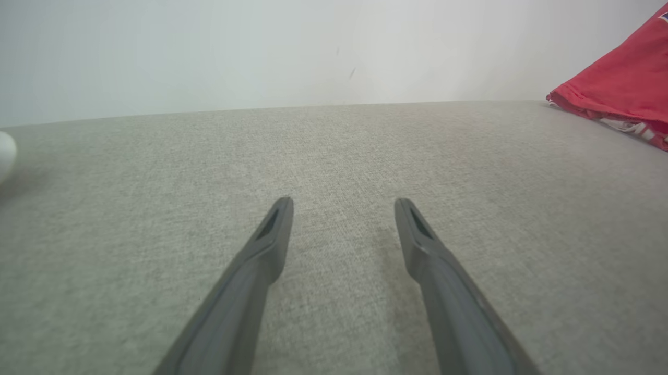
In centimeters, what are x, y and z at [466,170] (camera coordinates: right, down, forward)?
(8.5, -0.7, 16.2)

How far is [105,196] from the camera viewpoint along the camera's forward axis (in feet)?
0.384

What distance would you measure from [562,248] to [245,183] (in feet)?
0.515

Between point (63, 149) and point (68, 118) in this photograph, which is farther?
point (68, 118)

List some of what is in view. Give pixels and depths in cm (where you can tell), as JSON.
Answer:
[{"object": "pale wall", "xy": [261, 52], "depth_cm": 38.7}, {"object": "small pale blob", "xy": [4, 153]}]

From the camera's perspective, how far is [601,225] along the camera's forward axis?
13.1 centimetres

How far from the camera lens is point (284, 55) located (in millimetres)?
401

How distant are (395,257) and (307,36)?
15.65 inches

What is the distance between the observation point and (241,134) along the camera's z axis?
18.4 centimetres

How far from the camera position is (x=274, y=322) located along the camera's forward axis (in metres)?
0.078

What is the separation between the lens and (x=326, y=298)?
0.280 feet

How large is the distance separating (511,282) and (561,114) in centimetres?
35.3

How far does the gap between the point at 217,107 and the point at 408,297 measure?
1.365ft

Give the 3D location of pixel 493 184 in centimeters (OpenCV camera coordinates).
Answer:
(9.7, 0.2, 15.2)

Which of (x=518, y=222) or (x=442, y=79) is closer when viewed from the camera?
(x=518, y=222)

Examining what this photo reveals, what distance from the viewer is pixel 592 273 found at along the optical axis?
0.104 m

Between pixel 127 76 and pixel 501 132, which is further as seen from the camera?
pixel 127 76

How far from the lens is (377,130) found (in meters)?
0.208
